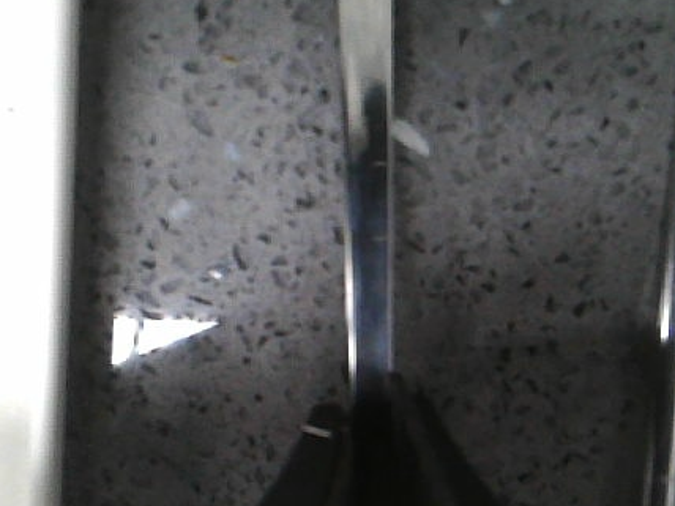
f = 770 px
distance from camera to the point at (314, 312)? That's 0.125 m.
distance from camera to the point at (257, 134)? That's 0.121 m.
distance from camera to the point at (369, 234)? That's 0.121 m.
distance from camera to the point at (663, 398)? That's 0.127 m.
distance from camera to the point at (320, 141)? That's 0.121 m.
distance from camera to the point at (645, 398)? That's 0.128 m.
